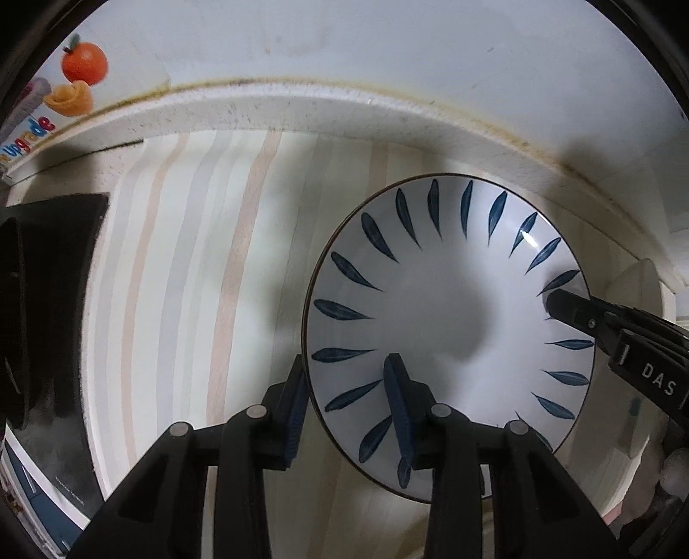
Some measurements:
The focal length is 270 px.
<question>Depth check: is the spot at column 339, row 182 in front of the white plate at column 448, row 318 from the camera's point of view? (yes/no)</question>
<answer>No</answer>
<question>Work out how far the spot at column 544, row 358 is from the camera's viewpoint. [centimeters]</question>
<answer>14.7</answer>
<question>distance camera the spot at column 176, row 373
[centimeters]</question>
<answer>15.8</answer>
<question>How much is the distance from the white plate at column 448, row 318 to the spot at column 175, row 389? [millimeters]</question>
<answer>197</answer>
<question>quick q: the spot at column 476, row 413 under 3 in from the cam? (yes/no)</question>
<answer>No</answer>
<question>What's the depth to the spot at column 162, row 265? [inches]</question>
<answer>6.5</answer>
